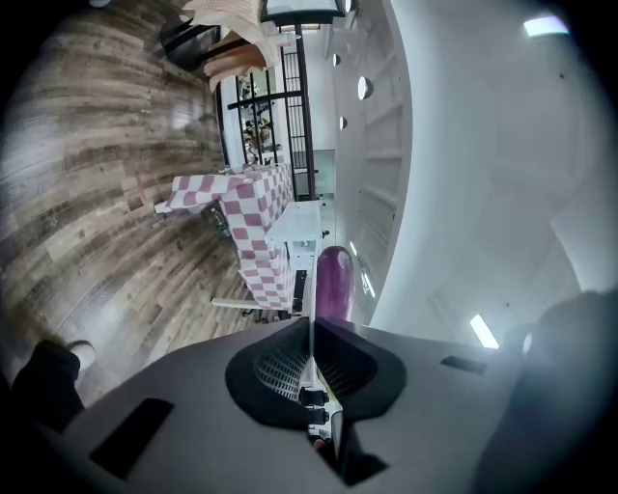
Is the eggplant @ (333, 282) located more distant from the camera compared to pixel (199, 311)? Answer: no
